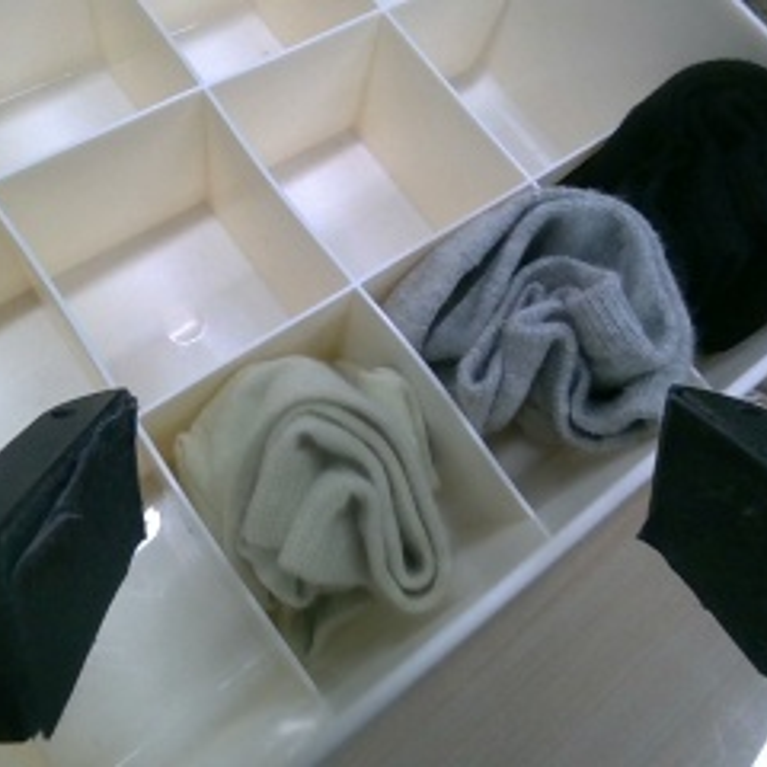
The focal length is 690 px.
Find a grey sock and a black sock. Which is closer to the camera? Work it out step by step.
Grey sock: pixel (557, 327), depth ≈ 13.7 cm
Black sock: pixel (736, 177), depth ≈ 16.0 cm
Depths: 13.7 < 16.0
Closer: grey sock
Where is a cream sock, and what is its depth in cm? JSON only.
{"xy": [330, 487], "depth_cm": 11.7}
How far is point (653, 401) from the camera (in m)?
0.131
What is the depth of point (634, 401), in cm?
13.2
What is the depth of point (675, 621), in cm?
19.3
